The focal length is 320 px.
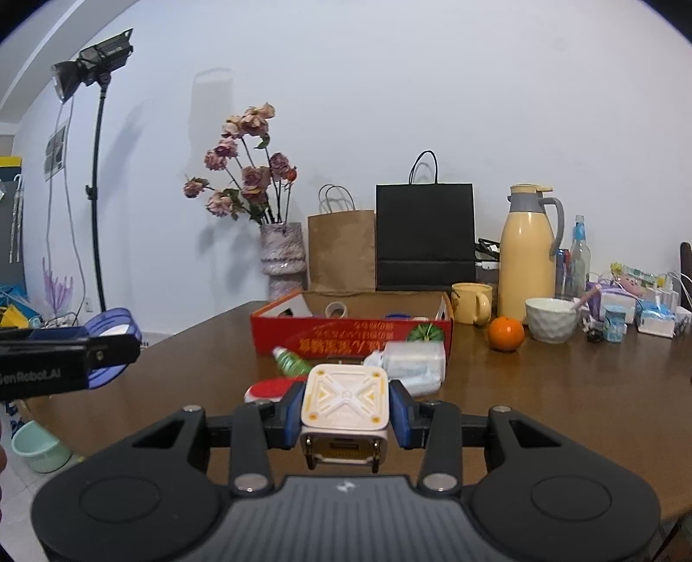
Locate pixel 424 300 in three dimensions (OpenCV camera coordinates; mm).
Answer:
(165, -27, 680)

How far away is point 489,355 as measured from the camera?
1.623ft

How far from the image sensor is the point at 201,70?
2.999 feet

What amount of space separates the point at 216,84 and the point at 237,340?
0.998 m

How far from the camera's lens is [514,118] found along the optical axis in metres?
0.729

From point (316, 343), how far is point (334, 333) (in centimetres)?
3.7

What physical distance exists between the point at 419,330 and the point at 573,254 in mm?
642

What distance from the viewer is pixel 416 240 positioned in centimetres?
79.1

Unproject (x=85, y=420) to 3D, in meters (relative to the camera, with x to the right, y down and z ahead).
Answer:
(-0.354, 0.146, 0.309)

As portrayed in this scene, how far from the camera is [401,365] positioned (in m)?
0.414

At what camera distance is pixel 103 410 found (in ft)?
1.117

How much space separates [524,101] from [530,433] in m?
1.037

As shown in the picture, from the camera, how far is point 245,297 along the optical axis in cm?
108.4

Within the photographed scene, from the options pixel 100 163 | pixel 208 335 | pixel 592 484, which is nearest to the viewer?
pixel 592 484

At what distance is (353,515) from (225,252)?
1133mm

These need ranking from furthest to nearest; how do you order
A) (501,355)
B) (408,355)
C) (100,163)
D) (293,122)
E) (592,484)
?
(100,163) > (293,122) > (501,355) > (408,355) > (592,484)

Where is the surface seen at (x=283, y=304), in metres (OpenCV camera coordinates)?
(-0.130, -0.016, 0.647)

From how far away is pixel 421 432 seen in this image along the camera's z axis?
9.7cm

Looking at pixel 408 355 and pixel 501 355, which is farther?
pixel 501 355

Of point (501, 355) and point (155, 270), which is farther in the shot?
point (155, 270)

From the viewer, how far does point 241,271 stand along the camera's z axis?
1.065 meters

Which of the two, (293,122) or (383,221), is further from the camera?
(293,122)

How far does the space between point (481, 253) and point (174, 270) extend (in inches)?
43.25
